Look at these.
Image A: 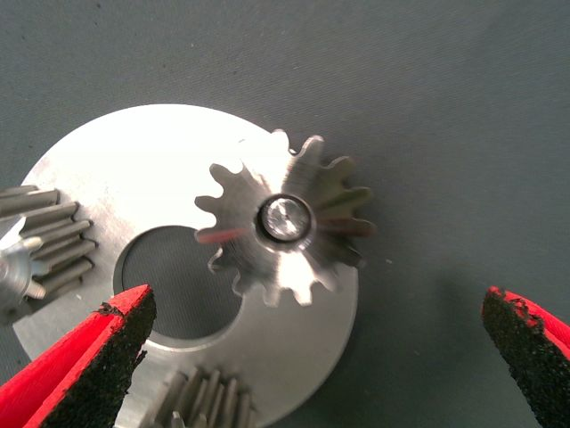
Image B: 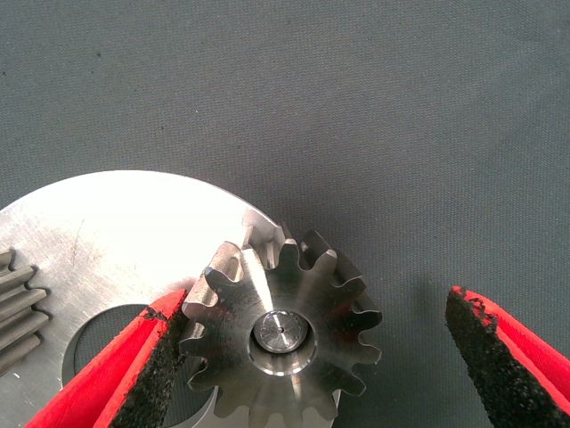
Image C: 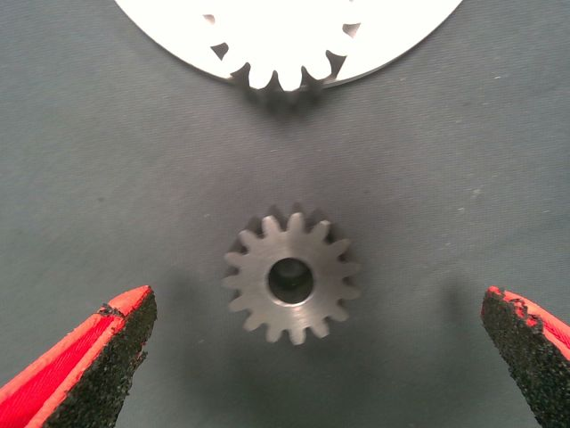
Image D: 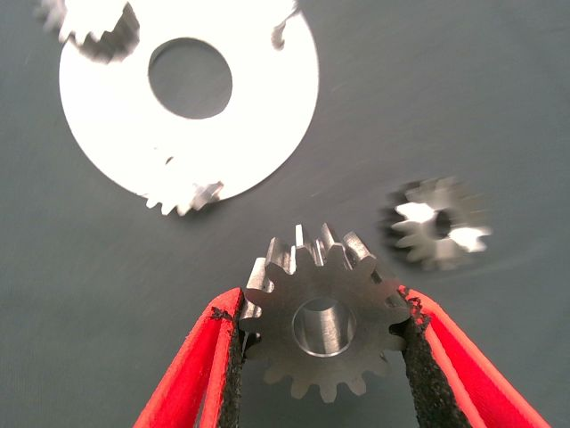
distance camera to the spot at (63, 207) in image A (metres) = 0.116
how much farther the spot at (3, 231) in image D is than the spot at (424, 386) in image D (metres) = 0.117
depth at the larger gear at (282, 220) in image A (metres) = 0.095
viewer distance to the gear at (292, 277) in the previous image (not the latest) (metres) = 0.126
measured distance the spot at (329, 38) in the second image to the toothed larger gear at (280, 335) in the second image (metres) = 0.095
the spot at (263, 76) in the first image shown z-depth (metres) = 0.125
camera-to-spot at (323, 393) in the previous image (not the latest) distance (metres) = 0.137
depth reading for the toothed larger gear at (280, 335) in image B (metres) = 0.083
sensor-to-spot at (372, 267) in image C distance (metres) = 0.128
